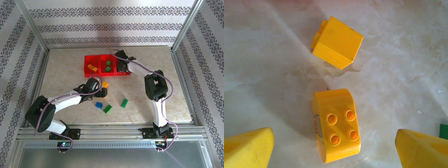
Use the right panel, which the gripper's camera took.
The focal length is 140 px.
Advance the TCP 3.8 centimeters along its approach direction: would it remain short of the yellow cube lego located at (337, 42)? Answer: yep
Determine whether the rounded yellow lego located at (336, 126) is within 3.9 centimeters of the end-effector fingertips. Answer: yep
